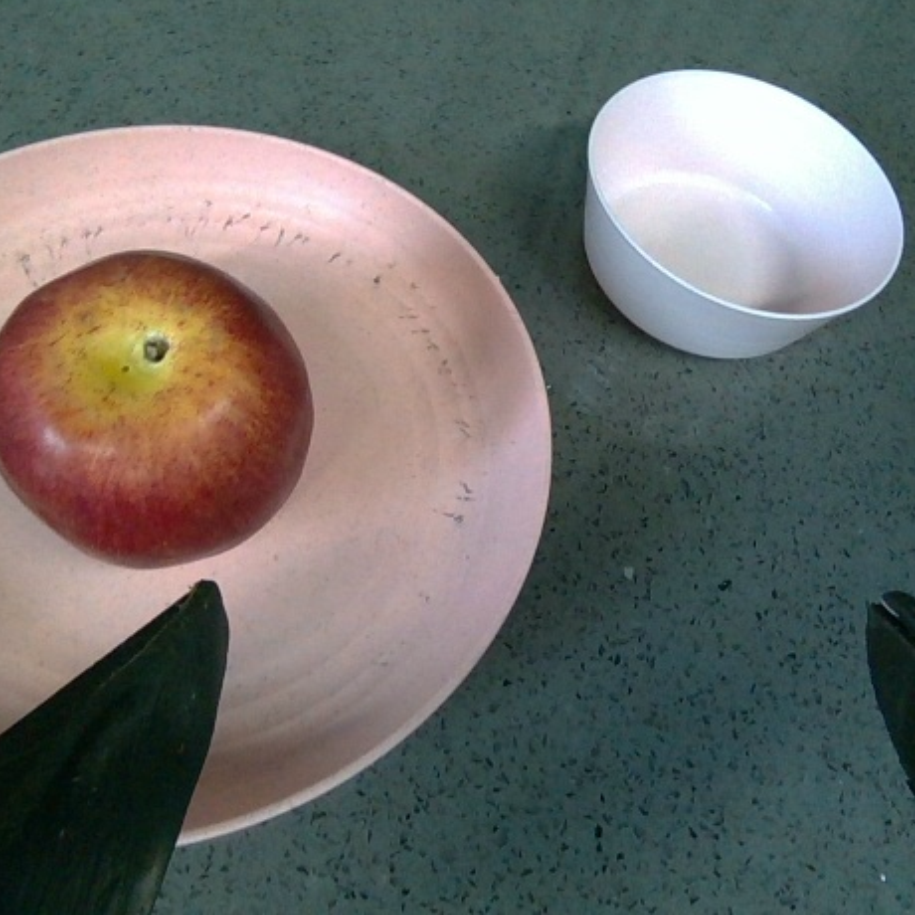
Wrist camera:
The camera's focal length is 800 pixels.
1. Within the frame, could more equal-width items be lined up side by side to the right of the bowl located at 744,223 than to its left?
No.
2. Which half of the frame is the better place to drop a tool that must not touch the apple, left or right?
Right.
